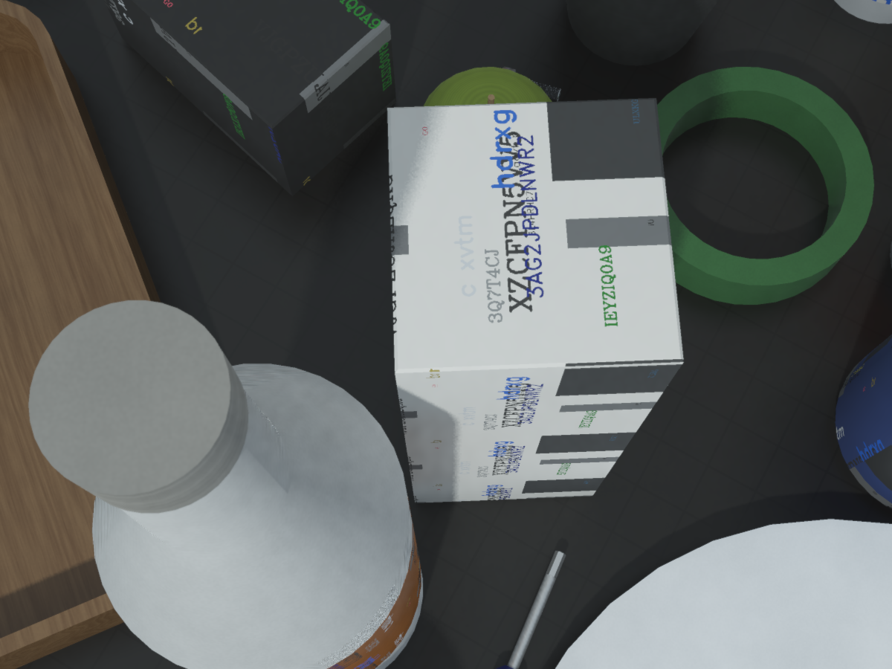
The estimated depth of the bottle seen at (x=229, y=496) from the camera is 0.203 metres.
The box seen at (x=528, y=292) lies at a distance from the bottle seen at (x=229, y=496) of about 0.117 metres.
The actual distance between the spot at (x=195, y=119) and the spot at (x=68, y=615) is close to 0.220 metres.
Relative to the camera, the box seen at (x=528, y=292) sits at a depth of 0.297 metres.
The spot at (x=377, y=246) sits 0.508 metres from the camera.
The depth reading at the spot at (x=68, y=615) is 0.427 metres.
